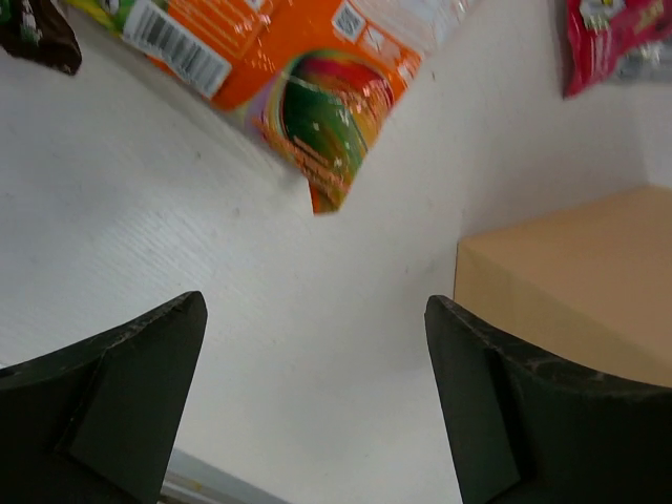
The dark purple packet at pixel 37,32 is to the right of the end effector, true?
no
How far sideways must you move the gripper to be aligned with the orange packet at pixel 303,95?
5 millimeters left
30 millimeters forward along the gripper axis — would that still leave it short of the dark purple packet at pixel 37,32?
yes
Depth to the orange packet at pixel 303,95, please.
approx. 166 millimeters
